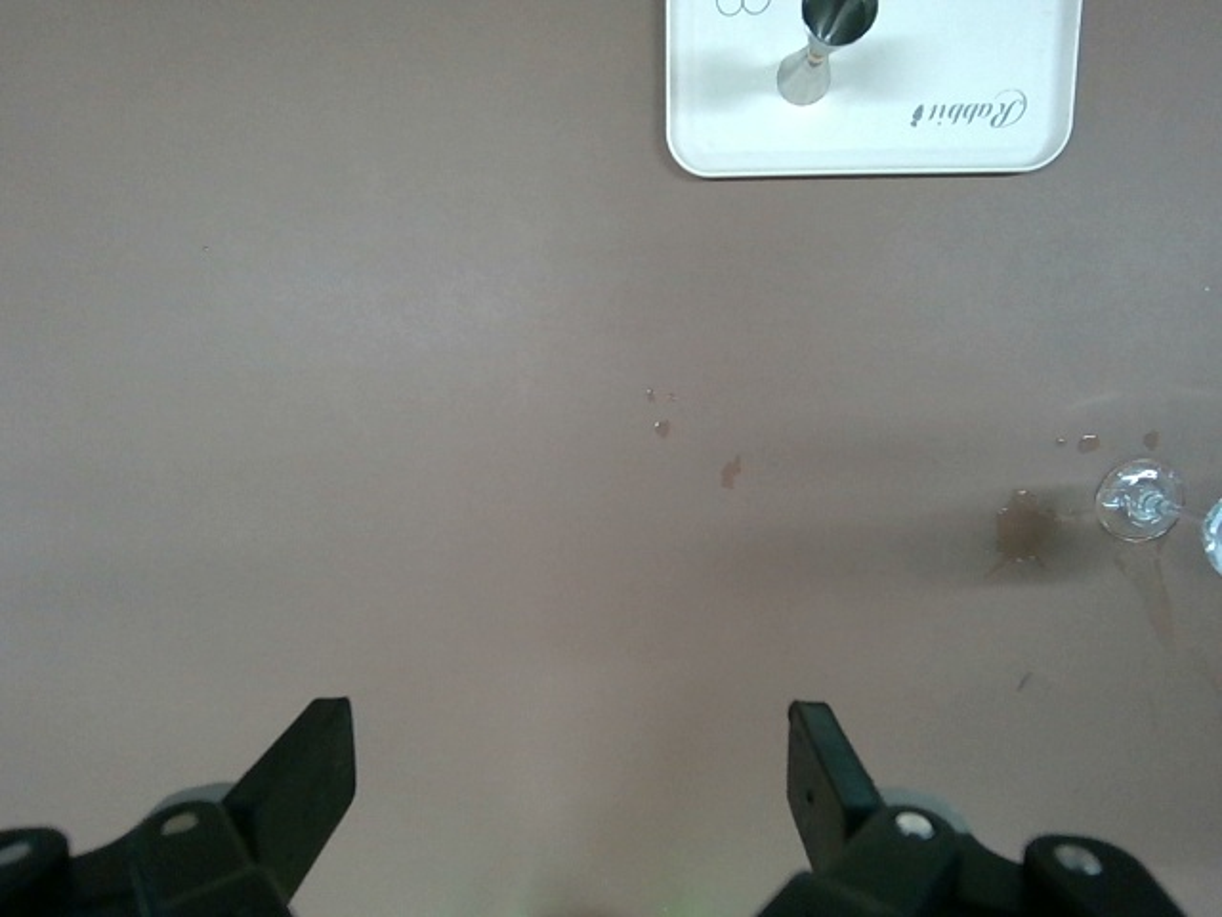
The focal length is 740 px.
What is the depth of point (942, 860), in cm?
9.8
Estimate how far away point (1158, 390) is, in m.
0.59
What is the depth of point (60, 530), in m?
0.65
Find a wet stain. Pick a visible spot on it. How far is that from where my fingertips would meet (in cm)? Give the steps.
Where the fingertips would meet: at (570, 746), depth ~ 16.4 cm
Wet stain: at (1024, 524), depth ~ 61.5 cm
Ahead = object depth - fingertip depth = 61.5 - 16.4 = 45.1 cm
Right of the fingertips ~ 35.1 cm
Down from the fingertips ~ -1.4 cm
Straight-line distance = sqrt(ahead**2 + right**2 + down**2) = sqrt(45.1**2 + 35.1**2 + (-1.4)**2) = 57.2 cm
